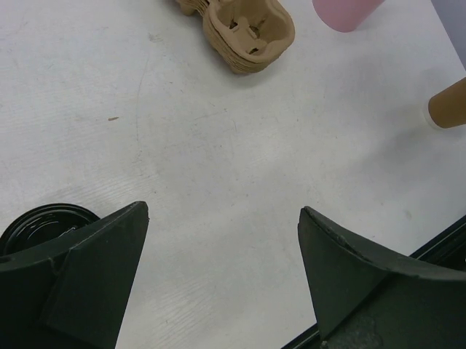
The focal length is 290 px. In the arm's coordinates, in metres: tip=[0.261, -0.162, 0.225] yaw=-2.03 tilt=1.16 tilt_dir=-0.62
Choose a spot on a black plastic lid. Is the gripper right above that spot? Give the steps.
Black plastic lid: pixel (46, 222)
Going straight down, the gripper lands at: (169, 232)
Gap right in the picture ≈ -0.118 m
Gap up in the picture ≈ 0.002 m
Picture right, in the arm's axes = (cos(yaw), sin(yaw)) = (cos(-2.03), sin(-2.03)) = (-0.443, -0.896)
Picture up, in the arm's axes = (-sin(yaw), cos(yaw)) = (0.896, -0.443)
Move = gap right × picture right + gap up × picture up = -0.118 × (-0.443, -0.896) + 0.002 × (0.896, -0.443) = (0.054, 0.105) m
New position = tip + move = (0.261, -0.162) + (0.054, 0.105) = (0.315, -0.057) m
Length of the move = √(0.054² + 0.105²) = 0.118 m
Lined up (within 0.02 m)? 0.118 ≥ 0.02, so no
